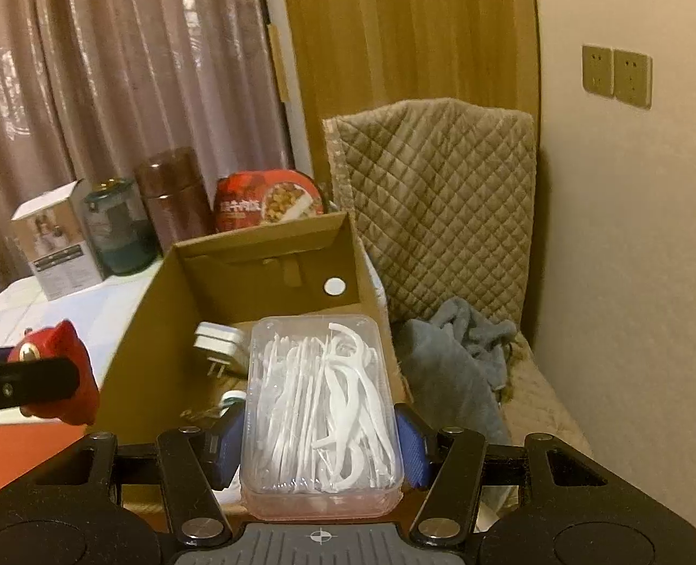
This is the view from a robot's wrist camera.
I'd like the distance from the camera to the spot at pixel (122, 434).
I'd say 260 millimetres.
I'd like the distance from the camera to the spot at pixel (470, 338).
I'd say 754 millimetres.
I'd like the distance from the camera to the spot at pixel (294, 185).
I'd say 631 millimetres.
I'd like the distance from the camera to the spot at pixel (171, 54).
I'd say 1238 millimetres.
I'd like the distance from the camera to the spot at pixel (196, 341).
I'd say 411 millimetres.
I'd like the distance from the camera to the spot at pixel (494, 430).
I'd say 626 millimetres.
